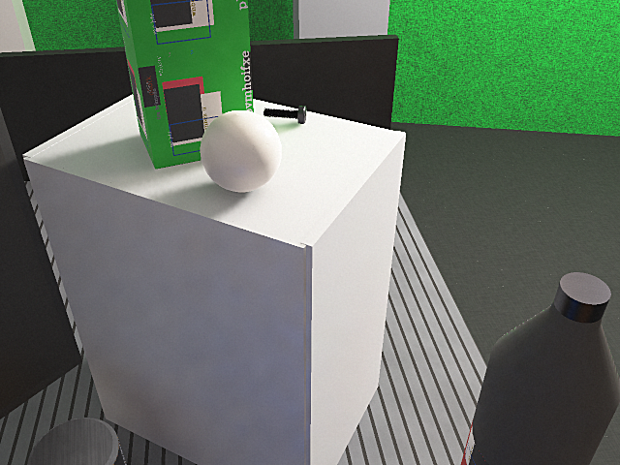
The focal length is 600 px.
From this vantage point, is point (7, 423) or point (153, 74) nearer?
point (153, 74)

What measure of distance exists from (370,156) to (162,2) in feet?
0.620

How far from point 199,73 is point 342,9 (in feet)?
6.285

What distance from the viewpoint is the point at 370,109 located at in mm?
1080

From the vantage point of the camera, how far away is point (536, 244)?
2.273 m

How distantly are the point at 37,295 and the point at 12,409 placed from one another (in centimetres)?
11.9

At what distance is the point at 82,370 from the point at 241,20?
487 millimetres

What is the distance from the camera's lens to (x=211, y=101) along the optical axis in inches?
17.54

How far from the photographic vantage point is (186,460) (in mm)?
626

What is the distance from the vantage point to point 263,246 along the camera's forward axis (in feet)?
1.308

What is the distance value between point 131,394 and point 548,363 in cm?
40.4

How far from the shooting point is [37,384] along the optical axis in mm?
585

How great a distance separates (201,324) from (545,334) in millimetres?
256

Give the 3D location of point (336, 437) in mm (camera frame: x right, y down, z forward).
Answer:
(26, 199, 587)

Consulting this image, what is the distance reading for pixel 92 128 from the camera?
51.3 centimetres

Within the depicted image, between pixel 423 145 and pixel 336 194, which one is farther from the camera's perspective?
pixel 423 145

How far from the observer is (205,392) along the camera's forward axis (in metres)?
0.536

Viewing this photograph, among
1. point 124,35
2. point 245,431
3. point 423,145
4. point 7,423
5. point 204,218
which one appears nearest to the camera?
point 204,218

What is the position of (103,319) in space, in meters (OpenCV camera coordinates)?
(-0.188, 0.079, 0.549)

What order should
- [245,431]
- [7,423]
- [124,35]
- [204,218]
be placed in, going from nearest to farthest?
[204,218]
[124,35]
[245,431]
[7,423]

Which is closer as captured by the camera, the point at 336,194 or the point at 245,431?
the point at 336,194

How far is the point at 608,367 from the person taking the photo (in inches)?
15.47

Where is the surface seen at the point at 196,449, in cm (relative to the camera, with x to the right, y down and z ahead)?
(-11.4, 21.6, 60.4)
